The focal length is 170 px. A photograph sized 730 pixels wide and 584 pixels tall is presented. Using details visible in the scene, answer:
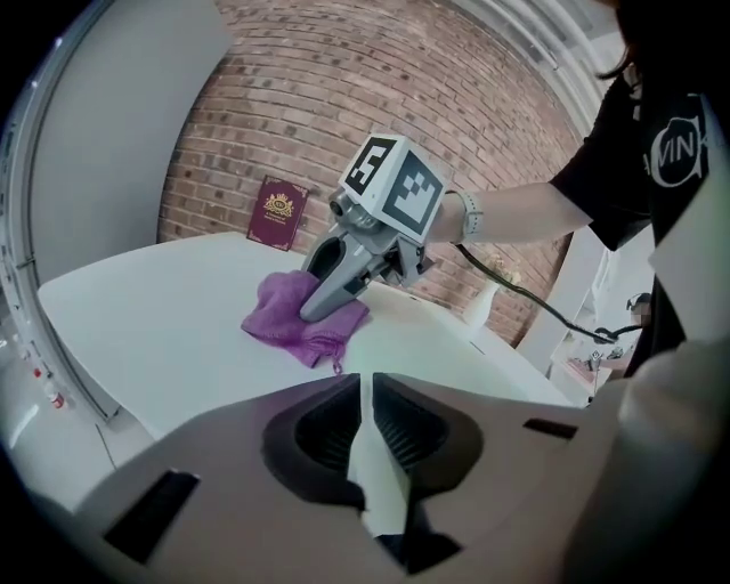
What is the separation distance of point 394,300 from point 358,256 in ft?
1.328

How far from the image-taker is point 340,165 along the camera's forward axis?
517 mm

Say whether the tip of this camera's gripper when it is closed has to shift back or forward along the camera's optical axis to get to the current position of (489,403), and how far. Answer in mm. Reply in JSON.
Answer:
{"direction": "back", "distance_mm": 56}

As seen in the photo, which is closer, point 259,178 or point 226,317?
point 226,317

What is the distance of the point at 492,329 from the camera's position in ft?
3.080

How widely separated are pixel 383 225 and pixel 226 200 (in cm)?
68.2

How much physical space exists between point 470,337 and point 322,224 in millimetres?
652

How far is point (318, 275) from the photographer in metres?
0.207

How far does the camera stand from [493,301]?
854mm

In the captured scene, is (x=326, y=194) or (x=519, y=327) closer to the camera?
(x=326, y=194)

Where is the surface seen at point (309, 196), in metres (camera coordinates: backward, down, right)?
(-0.542, -0.326, -0.190)

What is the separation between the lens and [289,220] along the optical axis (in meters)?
0.517

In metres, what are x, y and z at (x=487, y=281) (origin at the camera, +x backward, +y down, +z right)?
(-0.620, -0.037, 0.506)

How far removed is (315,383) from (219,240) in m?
0.537

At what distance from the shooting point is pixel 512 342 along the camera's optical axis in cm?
105.5

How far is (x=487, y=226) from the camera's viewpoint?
0.174 metres

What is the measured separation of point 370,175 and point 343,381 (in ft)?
0.493

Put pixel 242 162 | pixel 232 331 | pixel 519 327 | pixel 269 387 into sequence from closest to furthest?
pixel 269 387 < pixel 232 331 < pixel 242 162 < pixel 519 327

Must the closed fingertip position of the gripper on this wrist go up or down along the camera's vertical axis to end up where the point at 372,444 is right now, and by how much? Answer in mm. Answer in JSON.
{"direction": "down", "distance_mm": 80}

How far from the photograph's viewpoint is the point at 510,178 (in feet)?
1.972

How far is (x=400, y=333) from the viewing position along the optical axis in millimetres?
348

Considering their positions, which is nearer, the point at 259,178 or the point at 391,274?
the point at 391,274

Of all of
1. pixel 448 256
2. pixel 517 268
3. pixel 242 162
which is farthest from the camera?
pixel 517 268

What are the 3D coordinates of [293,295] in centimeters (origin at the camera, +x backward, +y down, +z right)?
(-17.0, 0.6, -7.3)

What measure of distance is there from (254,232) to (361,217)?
52.5cm

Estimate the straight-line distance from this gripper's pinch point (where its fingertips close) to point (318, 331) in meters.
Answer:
0.083

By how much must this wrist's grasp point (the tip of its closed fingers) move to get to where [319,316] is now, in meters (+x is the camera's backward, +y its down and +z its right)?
(-0.066, -0.026, -0.055)
